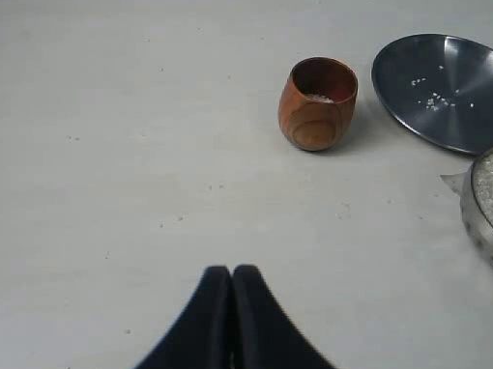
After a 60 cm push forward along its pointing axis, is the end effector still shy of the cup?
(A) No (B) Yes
(A) No
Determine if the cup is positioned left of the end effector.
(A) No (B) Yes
(A) No
